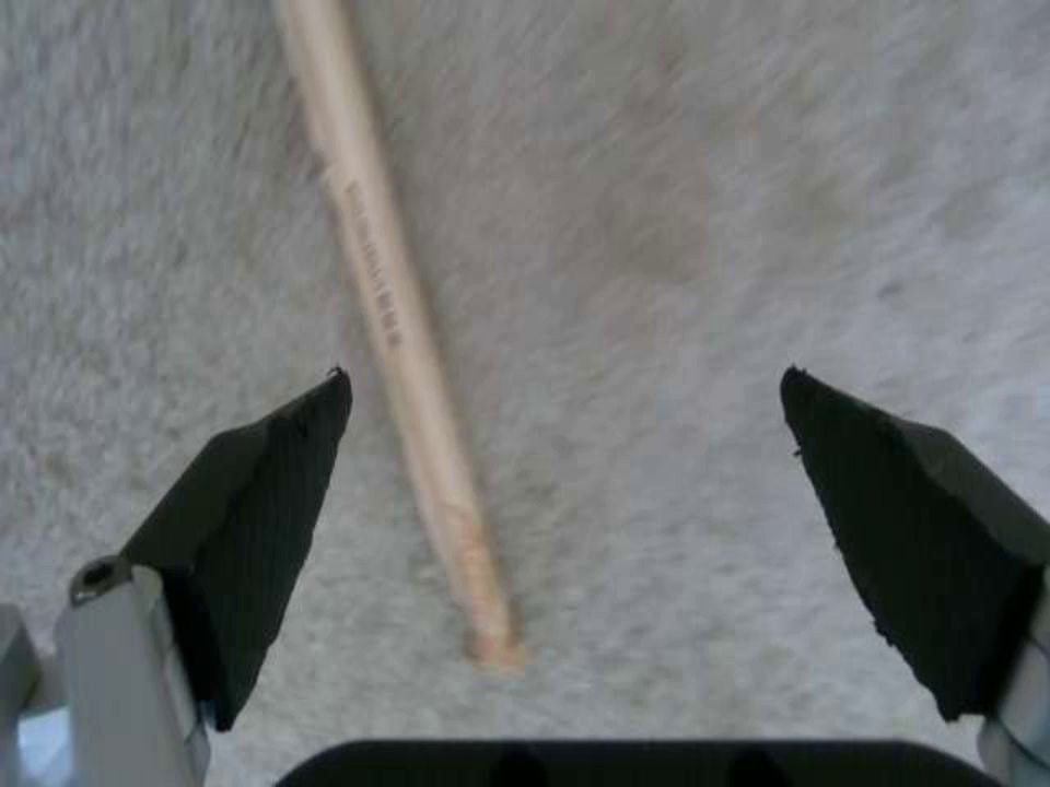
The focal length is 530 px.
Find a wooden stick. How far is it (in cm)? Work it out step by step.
Pixel: (318, 39)
Edges: (372, 339), (428, 323)
Apparent size = sqrt((428 - 372)**2 + (339 - 323)**2) = 58 px
Real size ~ 1.7 cm
Distance from the camera = focal length * real size / apparent size = 530 * 1.7 / 58 = 15.5 cm
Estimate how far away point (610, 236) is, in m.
0.173
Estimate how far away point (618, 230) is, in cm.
17.3
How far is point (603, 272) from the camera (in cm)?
17.5
